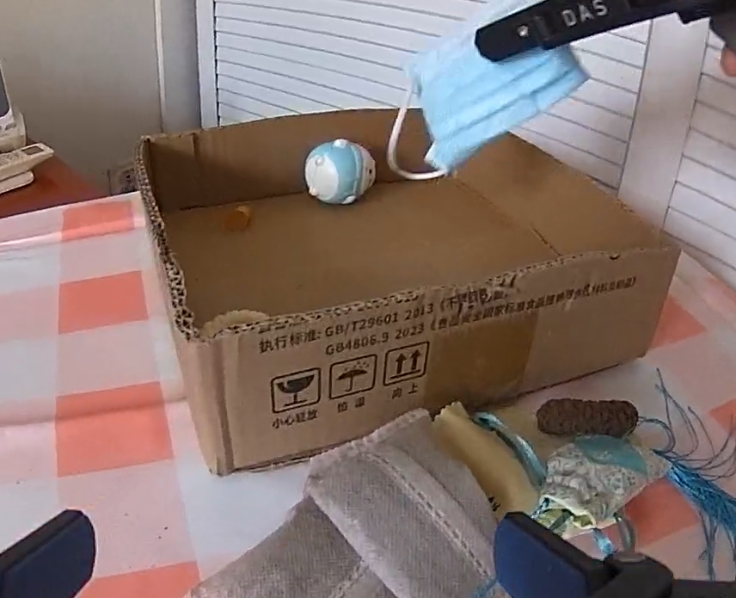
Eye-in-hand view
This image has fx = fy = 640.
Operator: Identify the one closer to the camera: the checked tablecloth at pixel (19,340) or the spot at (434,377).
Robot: The spot at (434,377)
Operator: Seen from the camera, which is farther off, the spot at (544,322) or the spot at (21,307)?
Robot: The spot at (21,307)
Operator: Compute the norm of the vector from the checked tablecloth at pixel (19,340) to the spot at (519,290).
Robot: 27.3 cm
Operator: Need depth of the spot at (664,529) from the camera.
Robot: 25.4 cm
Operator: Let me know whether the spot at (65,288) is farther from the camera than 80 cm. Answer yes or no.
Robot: No
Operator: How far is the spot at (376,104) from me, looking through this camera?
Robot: 79.8 cm
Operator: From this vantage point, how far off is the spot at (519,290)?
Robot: 27.2 cm
